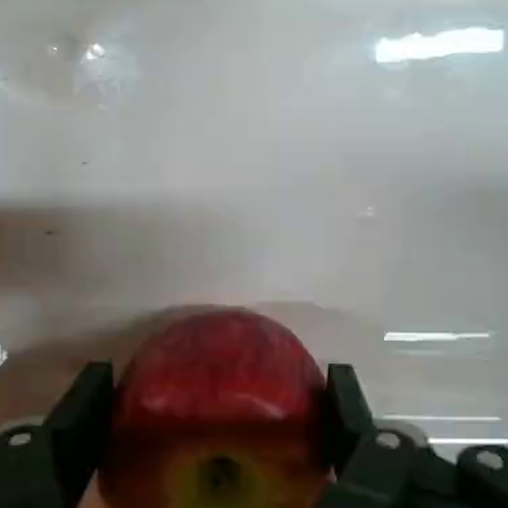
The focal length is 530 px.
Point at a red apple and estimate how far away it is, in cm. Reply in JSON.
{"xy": [213, 451], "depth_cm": 13.0}
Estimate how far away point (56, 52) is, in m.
0.176
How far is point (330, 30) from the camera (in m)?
0.174
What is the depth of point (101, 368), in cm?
13.9
